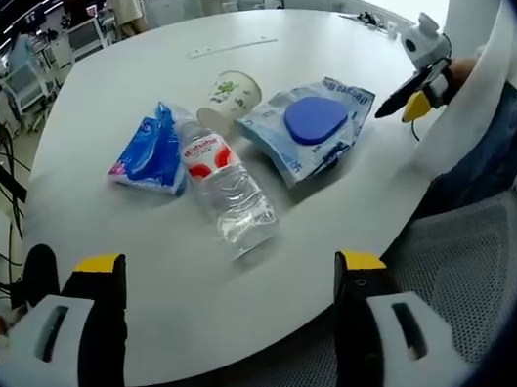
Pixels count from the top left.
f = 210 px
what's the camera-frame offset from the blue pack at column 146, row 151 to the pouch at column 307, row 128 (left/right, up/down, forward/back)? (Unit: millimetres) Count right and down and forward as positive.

(+201, -29, -4)

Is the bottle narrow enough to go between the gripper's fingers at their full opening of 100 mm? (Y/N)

Y

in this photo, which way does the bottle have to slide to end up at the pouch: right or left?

right

